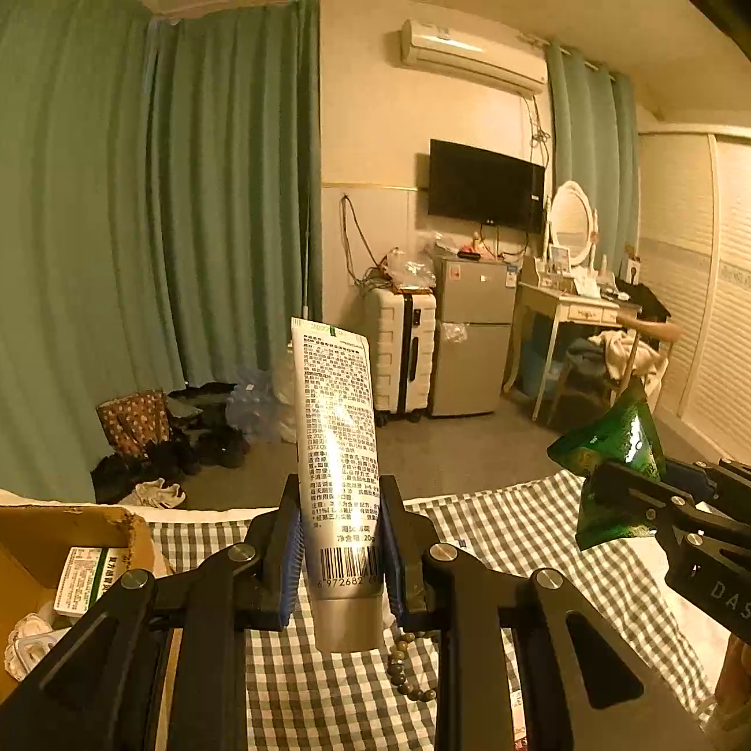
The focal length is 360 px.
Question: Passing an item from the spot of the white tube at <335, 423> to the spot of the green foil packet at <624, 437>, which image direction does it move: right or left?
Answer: Right

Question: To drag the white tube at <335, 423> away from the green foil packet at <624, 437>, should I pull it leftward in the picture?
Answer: Yes

